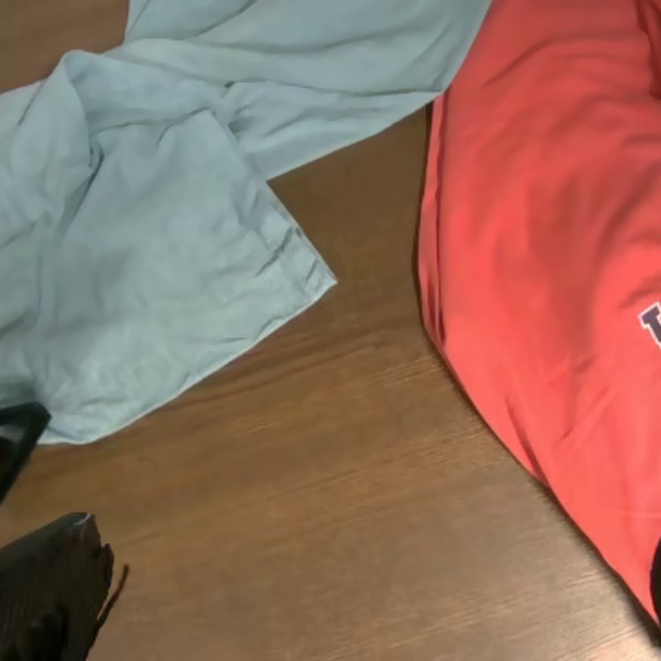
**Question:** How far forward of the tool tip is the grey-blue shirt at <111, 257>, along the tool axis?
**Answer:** About 32.5 centimeters

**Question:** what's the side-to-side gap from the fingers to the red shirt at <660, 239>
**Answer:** 18.2 centimeters right

